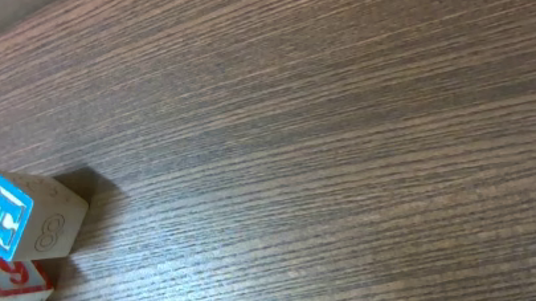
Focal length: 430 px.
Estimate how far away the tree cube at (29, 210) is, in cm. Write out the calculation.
Actual size: about 3.9 cm
Opposite edges: (10, 260), (43, 176)
Size in pixels = sqrt((43 - 10)^2 + (260 - 176)^2) = 90 px
Depth = focal length * actual size / size in pixels = 430 * 3.9 / 90 = 18.6 cm
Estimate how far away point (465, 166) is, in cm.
15.4
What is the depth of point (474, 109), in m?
0.153
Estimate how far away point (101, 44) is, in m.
0.204
